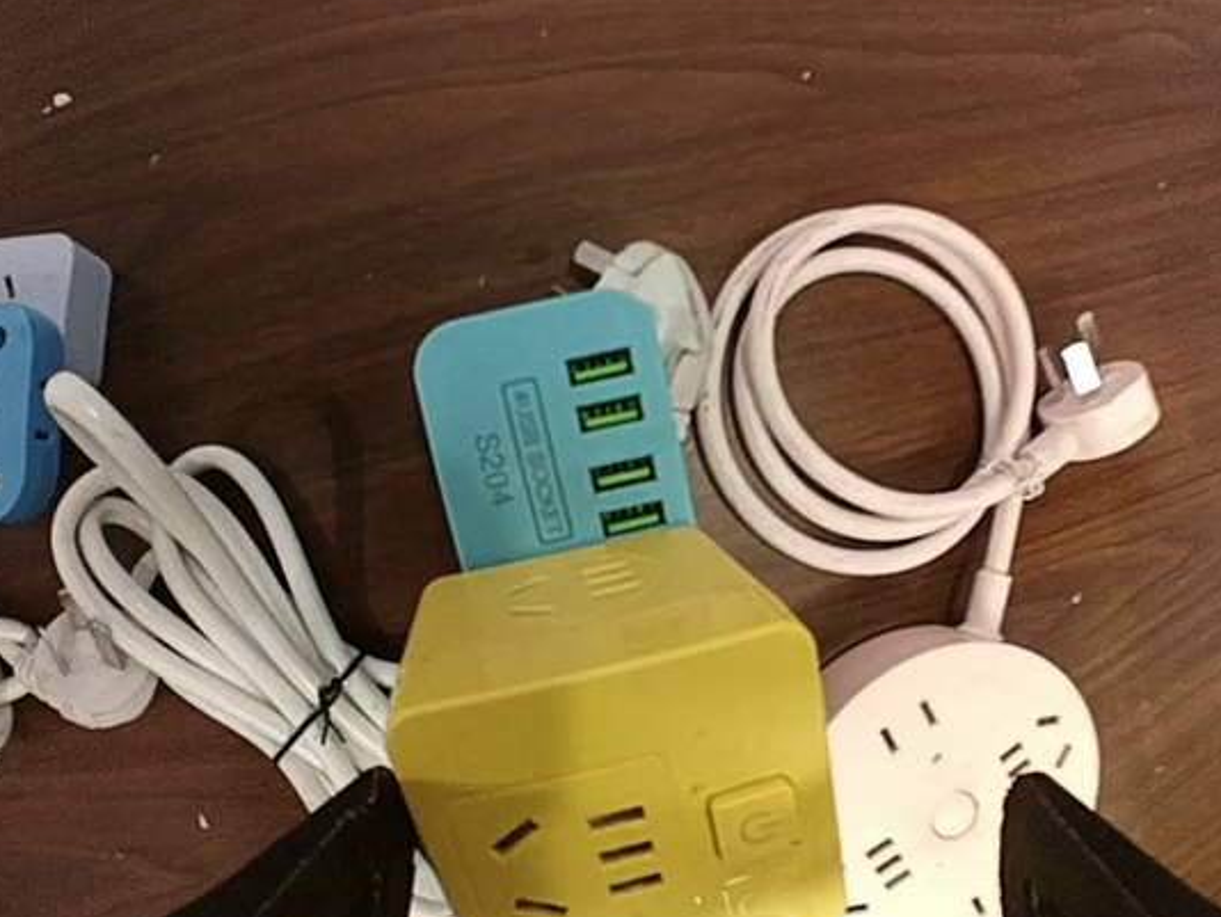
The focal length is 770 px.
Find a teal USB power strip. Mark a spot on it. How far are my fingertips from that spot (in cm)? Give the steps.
Where the fingertips would meet: pixel (706, 825), depth: about 9.3 cm
Teal USB power strip: pixel (554, 437), depth: about 14.9 cm
Ahead = object depth - fingertip depth = 14.9 - 9.3 = 5.6 cm
Right of the fingertips: about -2.9 cm
Down from the fingertips: about -5.1 cm
Distance = sqrt(ahead^2 + right^2 + down^2) = sqrt(5.6^2 + (-2.9)^2 + (-5.1)^2) = 8.1 cm
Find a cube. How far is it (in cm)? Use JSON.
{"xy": [714, 895], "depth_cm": 9.9}
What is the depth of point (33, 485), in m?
0.14
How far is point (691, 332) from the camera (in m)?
0.20
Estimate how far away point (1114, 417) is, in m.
0.20
